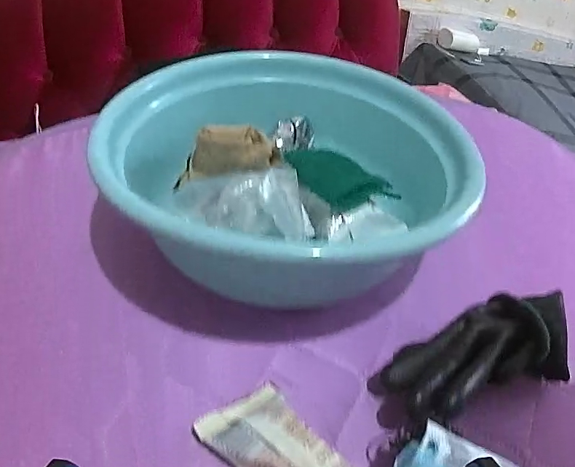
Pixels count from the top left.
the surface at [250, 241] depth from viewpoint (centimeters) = 20.8
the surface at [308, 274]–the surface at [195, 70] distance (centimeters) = 23.1
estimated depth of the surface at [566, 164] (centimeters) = 49.1
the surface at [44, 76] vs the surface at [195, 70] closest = surface at [195, 70]
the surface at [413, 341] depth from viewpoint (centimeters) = 28.9
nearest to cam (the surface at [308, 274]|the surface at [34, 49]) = surface at [308, 274]
